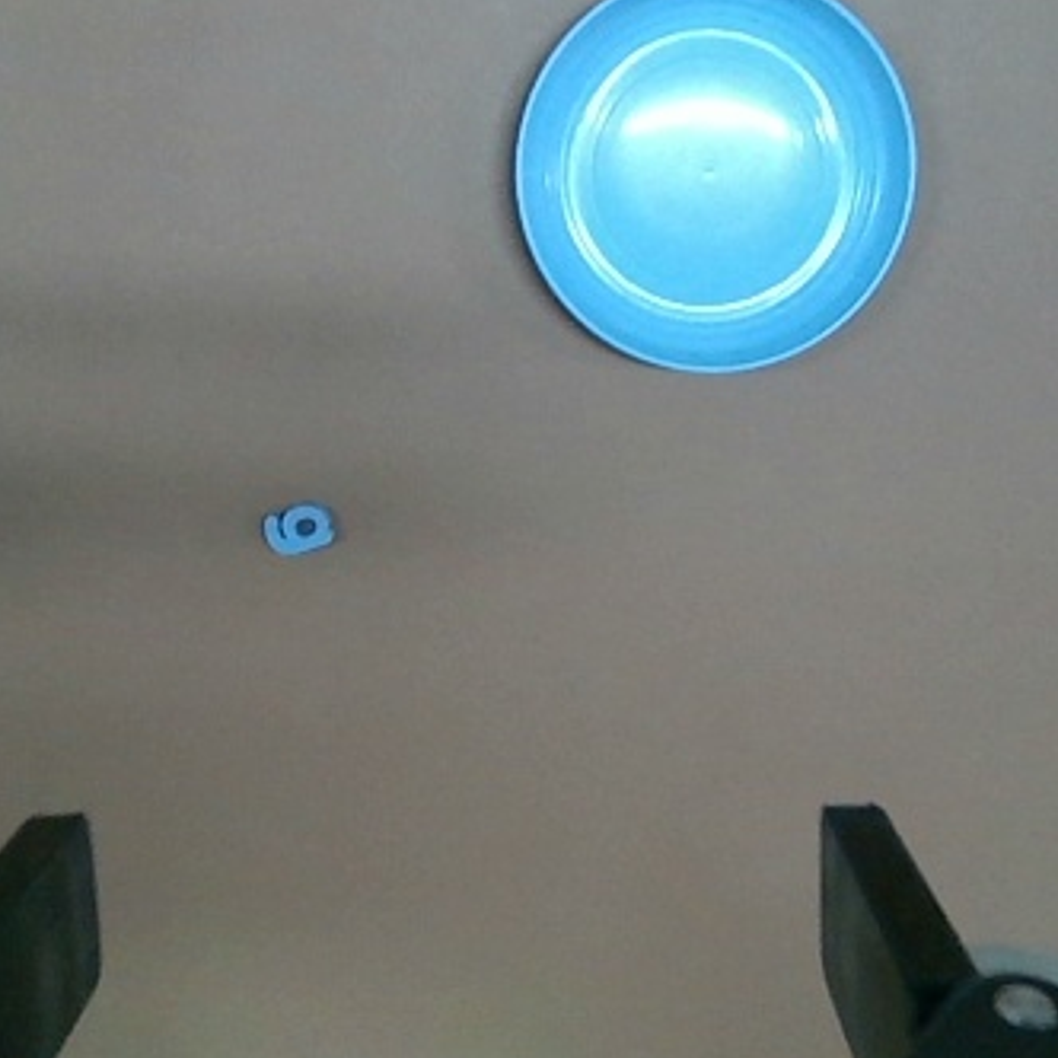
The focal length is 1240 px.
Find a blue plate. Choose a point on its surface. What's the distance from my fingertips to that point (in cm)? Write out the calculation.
Where the fingertips would meet: at (460, 826), depth ≈ 16.4 cm
Blue plate: at (715, 164), depth ≈ 61.5 cm
Ahead = object depth − fingertip depth = 61.5 − 16.4 = 45.1 cm
Right of the fingertips ≈ 9.7 cm
Down from the fingertips ≈ -16.6 cm
Straight-line distance = √(ahead² + right² + down²) = √(45.1² + 9.7² + (-16.6)²) = 49.0 cm
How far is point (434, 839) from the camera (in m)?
0.678
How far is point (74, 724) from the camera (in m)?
0.654
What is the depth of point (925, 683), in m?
0.678
